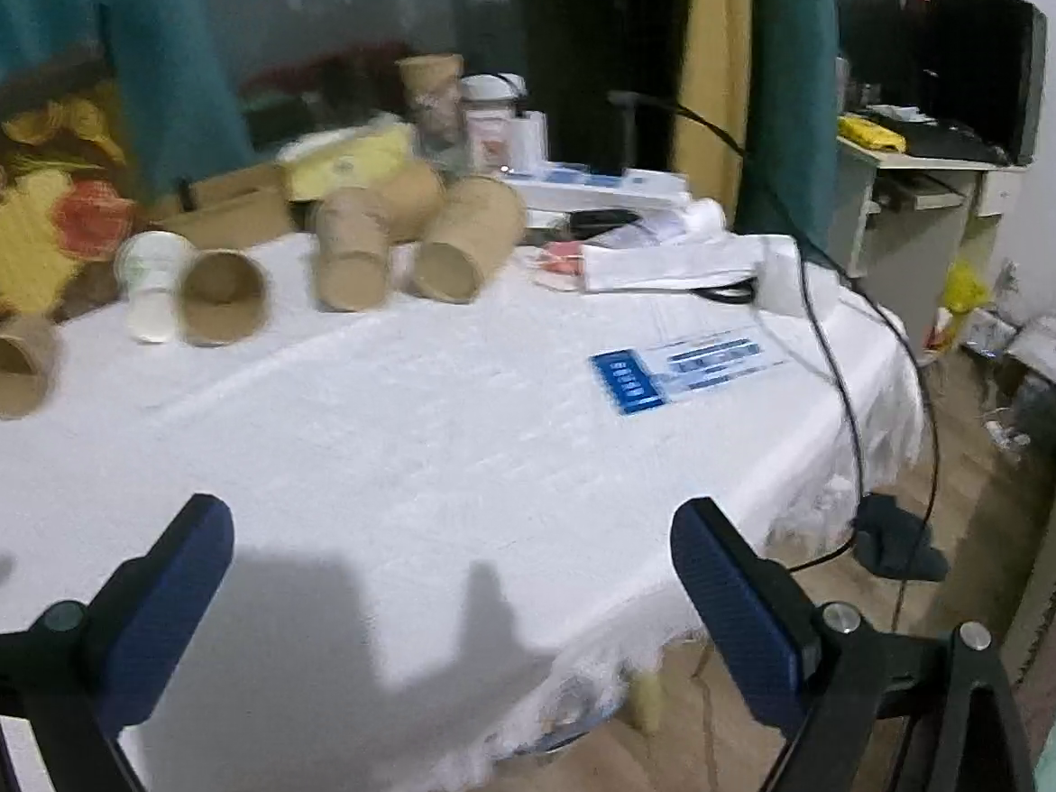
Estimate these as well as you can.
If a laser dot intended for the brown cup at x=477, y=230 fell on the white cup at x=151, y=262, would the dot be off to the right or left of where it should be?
Left.

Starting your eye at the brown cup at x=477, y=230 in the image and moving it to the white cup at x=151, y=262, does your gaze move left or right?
Left.

